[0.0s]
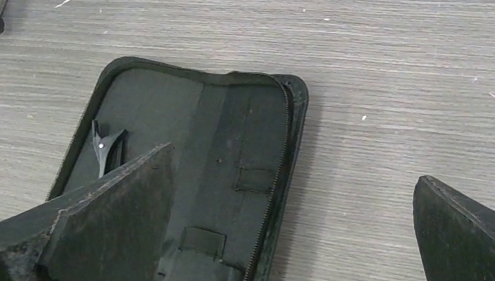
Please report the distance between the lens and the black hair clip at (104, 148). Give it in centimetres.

Roughly 34.4 cm.

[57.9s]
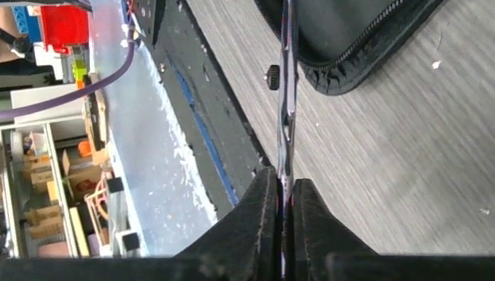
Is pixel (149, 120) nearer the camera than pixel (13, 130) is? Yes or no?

Yes.

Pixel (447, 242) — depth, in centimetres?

Roughly 14.5 cm.

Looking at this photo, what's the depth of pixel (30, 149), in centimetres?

Roughly 420.3 cm.

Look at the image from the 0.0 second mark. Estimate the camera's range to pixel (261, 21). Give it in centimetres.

Roughly 36.8 cm.

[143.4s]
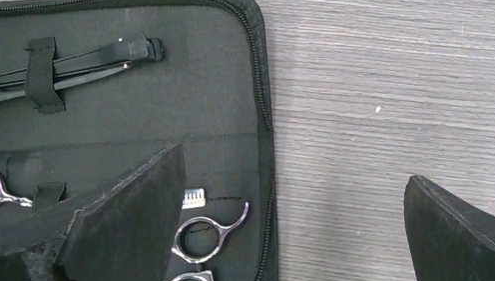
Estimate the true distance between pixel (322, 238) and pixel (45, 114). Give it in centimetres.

Roughly 17.8 cm.

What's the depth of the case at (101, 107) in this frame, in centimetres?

Roughly 26.6 cm.

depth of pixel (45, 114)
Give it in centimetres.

Roughly 27.0 cm.

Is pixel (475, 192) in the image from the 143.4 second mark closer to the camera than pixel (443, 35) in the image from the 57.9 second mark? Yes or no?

No.

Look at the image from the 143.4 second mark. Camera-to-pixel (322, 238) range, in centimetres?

Roughly 23.7 cm.

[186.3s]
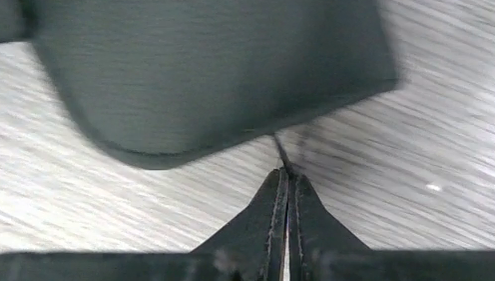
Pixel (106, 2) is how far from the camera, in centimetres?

Roughly 12.1 cm.

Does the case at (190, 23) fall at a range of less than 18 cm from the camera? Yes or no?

Yes.

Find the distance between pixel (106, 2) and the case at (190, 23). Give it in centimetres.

Roughly 2.4 cm.

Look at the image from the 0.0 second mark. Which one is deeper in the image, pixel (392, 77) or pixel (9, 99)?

Pixel (9, 99).

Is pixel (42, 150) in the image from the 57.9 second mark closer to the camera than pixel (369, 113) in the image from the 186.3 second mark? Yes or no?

No.

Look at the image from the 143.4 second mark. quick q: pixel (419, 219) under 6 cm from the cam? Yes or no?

No.

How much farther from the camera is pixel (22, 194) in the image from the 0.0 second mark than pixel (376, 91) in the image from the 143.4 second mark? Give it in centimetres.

13.3 cm.

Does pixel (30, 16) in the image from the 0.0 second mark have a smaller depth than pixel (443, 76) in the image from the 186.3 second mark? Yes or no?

No.

